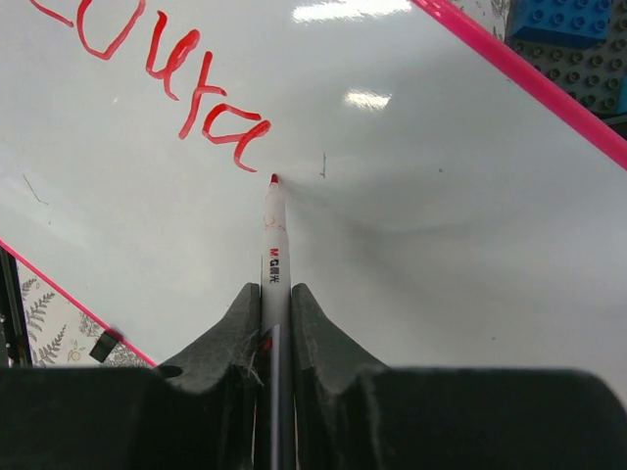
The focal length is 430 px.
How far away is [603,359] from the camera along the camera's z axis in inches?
6.95

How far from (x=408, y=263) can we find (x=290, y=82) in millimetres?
88

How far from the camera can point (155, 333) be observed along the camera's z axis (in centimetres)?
29.6

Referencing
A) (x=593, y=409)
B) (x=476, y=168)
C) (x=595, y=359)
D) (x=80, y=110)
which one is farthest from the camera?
(x=80, y=110)

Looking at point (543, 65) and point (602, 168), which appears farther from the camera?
point (543, 65)

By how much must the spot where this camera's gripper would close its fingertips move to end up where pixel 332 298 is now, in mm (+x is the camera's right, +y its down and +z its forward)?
(22, 11, 62)

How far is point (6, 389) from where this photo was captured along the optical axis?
0.102 feet

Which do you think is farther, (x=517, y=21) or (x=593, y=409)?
(x=517, y=21)

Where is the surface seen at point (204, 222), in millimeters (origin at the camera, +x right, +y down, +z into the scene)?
(-57, -6, 217)

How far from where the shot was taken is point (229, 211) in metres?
0.21

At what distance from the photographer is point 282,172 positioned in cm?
18.0

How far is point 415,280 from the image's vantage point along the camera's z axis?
187mm

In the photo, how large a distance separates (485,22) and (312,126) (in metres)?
0.29

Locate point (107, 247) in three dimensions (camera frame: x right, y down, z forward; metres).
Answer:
(-0.133, 0.008, 0.262)

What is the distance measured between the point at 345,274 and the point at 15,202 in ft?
0.77

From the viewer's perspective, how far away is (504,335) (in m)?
0.19

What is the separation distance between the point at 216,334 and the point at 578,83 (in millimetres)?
390

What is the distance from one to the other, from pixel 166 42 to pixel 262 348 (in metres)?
0.13

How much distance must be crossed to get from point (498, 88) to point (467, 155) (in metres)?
0.02

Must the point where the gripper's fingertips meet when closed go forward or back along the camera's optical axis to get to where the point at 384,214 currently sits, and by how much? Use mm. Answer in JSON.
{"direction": "forward", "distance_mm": 24}

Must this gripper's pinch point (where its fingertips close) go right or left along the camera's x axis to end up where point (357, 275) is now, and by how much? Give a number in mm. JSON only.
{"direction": "right", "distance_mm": 33}

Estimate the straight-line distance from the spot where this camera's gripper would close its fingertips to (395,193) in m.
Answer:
0.06

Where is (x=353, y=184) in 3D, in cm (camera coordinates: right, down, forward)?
(1.5, -2.0, 17.0)

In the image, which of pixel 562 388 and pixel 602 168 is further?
pixel 602 168

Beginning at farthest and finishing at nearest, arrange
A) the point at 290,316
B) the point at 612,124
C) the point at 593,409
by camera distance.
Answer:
the point at 612,124, the point at 290,316, the point at 593,409

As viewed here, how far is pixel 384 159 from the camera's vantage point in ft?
0.52

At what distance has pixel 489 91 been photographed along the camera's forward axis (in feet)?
0.44
